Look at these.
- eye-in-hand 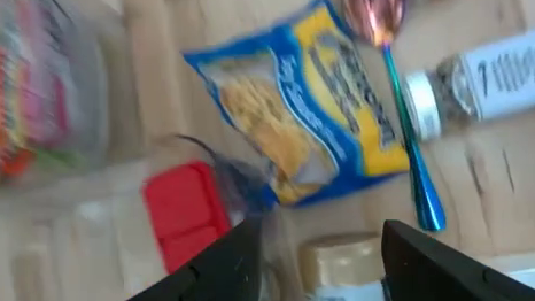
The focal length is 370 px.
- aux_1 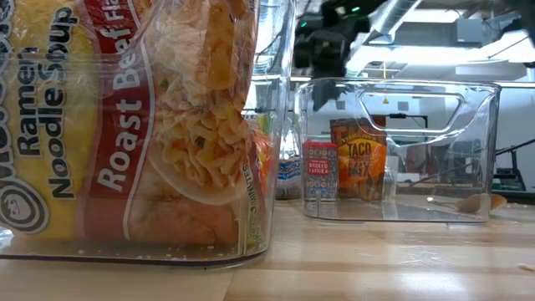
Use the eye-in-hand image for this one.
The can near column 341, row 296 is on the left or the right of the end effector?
The can near column 341, row 296? right.
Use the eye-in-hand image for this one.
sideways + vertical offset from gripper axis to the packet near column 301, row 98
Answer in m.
Adjust 0.004 metres left and 0.015 metres up.
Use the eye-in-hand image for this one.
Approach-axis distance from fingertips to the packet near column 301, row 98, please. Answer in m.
Looks like 0.142 metres.
